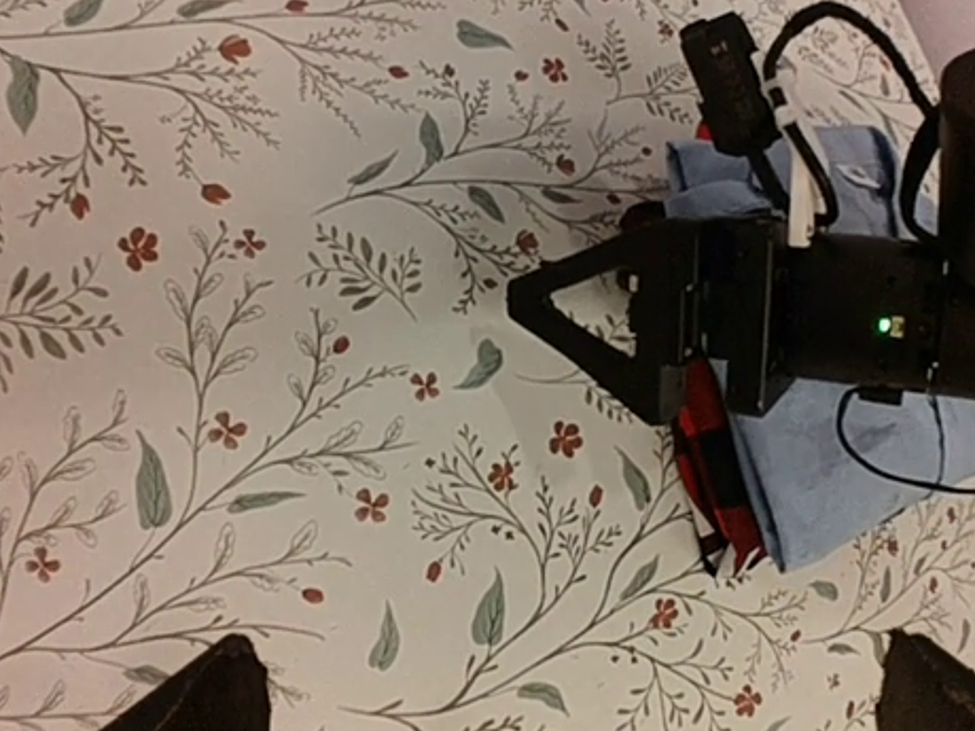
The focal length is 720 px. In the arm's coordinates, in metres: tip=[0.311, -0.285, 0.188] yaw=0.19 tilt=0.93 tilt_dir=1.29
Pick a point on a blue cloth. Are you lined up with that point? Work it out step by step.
Blue cloth: pixel (817, 498)
Spot straight below the gripper: (315, 607)
Gap right in the image ≈ 0.215 m
Gap up in the image ≈ 0.047 m
Image right, in the arm's axes = (cos(yaw), sin(yaw)) = (cos(0.19), sin(0.19)) = (0.982, 0.189)
Image up, in the arm's axes = (-sin(yaw), cos(yaw)) = (-0.189, 0.982)
Move = gap right · image right + gap up · image up = 0.215 · (0.982, 0.189) + 0.047 · (-0.189, 0.982) = (0.202, 0.087) m
Target = tip + move = (0.311, -0.285) + (0.202, 0.087) = (0.513, -0.198) m
Distance to move = √(0.202² + 0.087²) = 0.220 m
Lined up (within 0.02 m)? 0.220 ≥ 0.02, so no
